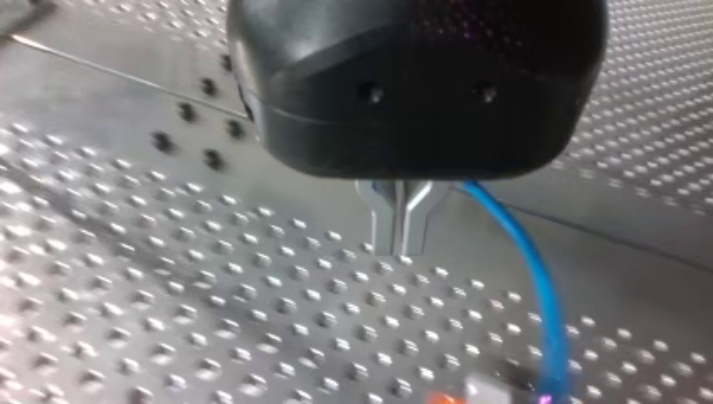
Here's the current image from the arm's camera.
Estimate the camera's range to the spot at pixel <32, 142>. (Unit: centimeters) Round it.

28 centimeters

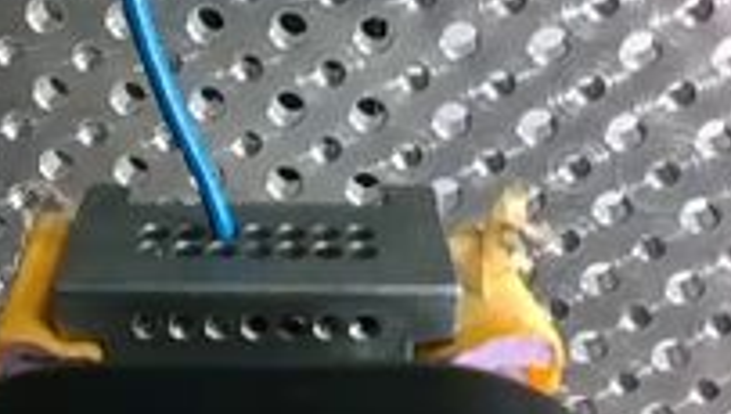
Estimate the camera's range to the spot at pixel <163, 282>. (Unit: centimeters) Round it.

11 centimeters

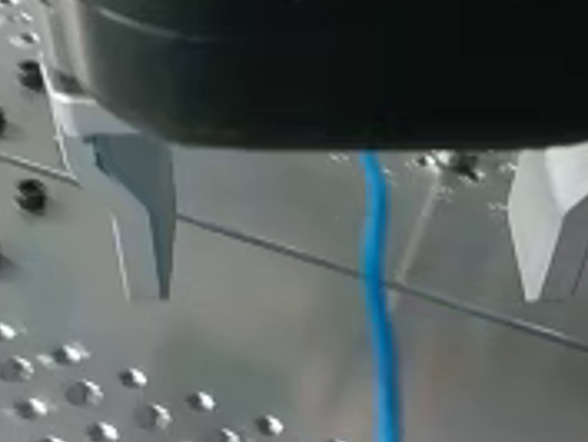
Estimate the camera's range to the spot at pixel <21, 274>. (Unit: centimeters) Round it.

30 centimeters

